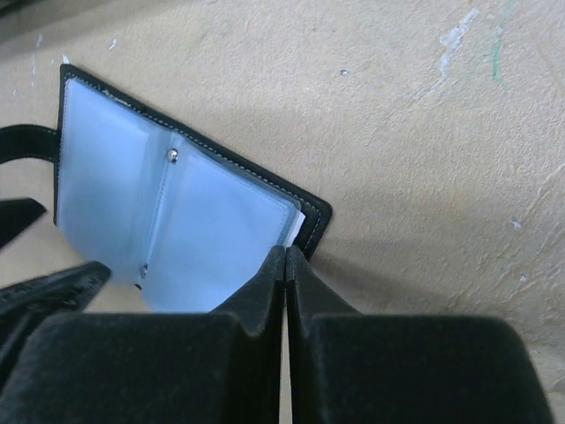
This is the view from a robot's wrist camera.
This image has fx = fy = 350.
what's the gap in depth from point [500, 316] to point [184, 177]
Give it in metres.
The gap is 0.03 m.
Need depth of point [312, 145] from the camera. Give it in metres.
I'd say 0.14 m.
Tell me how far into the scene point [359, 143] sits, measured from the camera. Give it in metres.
Maybe 0.13 m.
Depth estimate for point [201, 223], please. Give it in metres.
Maybe 0.16 m.
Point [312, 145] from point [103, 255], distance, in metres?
I get 0.14 m.
